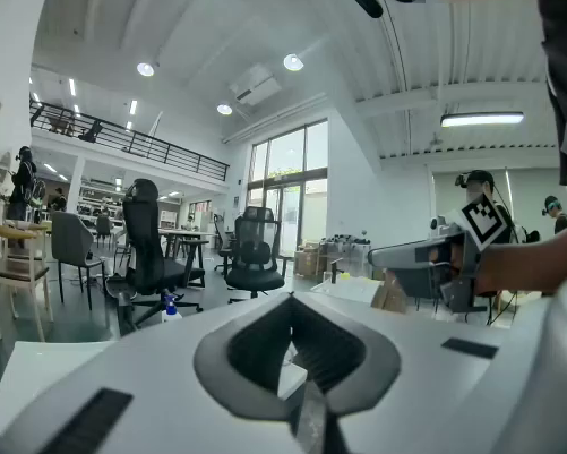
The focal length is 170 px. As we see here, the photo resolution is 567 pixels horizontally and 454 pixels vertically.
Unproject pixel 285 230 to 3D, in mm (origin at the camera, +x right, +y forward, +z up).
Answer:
(70, 5373, -111)

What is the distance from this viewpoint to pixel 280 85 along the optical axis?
423.7 centimetres

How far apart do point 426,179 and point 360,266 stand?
2397mm

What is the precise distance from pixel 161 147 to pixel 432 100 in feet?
23.27

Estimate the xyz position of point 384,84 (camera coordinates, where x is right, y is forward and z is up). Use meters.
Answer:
(1.211, 1.453, 1.682)

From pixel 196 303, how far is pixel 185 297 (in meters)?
0.45

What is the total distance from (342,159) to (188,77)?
5813 mm

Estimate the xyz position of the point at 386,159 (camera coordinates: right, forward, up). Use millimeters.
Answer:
(2389, 3398, 1533)

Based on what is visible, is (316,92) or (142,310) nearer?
(142,310)

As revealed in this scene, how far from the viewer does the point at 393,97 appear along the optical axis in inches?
60.15

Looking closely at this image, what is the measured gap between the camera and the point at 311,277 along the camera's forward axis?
11.683 ft

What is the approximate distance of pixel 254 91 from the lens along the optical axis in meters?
4.44

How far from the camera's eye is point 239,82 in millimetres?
4153

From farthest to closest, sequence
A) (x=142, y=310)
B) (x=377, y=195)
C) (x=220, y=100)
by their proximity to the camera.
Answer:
(x=220, y=100)
(x=377, y=195)
(x=142, y=310)

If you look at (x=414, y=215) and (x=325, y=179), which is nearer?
(x=414, y=215)

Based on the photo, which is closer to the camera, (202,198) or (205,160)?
(205,160)

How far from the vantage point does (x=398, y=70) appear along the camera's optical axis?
1166mm

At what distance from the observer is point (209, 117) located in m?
5.94

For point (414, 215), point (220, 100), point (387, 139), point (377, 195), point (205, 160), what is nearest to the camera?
point (387, 139)

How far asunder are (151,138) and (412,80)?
705.0 centimetres

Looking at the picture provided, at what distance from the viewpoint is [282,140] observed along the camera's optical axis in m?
5.78

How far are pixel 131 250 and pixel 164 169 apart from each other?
5354mm

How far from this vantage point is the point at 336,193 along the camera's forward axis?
4.21 meters
